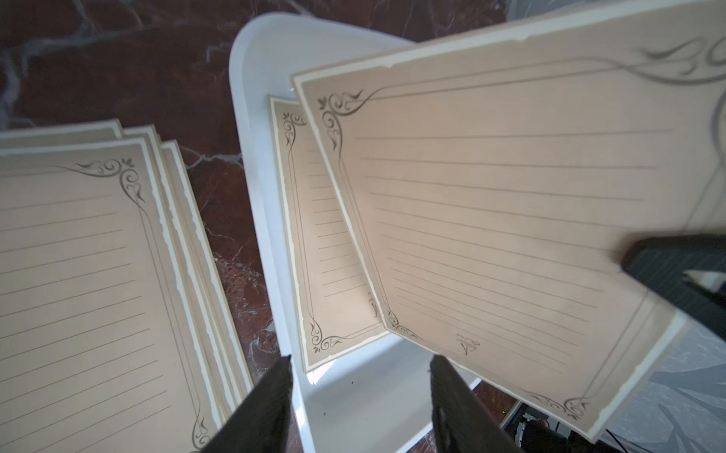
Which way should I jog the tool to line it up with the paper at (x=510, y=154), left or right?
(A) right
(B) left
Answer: A
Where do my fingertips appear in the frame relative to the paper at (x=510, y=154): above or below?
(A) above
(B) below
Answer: B
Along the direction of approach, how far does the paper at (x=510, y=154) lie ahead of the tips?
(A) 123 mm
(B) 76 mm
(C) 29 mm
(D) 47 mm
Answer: D
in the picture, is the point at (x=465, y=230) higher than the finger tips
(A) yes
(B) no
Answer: A
